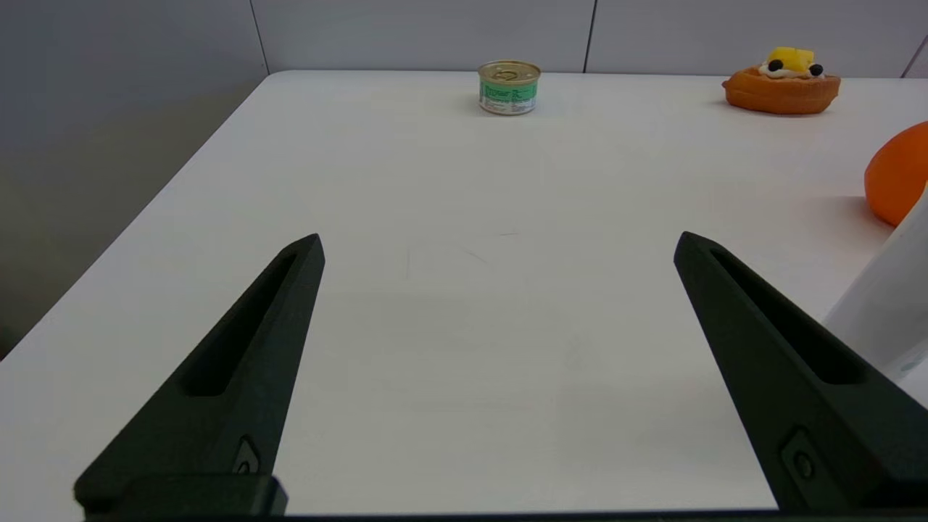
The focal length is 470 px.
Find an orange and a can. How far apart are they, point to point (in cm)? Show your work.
Orange: pixel (897, 169), depth ≈ 31.9 cm
Can: pixel (507, 75), depth ≈ 48.1 cm
Gap in the image plane ≈ 28.7 cm
Depth gap = 48.1 - 31.9 = 16.2 cm
Total distance = √(gap in the image plane² + depth gap²) = √(28.7² + 16.2²) = 33.0 cm
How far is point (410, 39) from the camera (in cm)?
56.9
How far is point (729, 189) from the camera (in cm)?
38.2
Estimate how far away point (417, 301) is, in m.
0.28
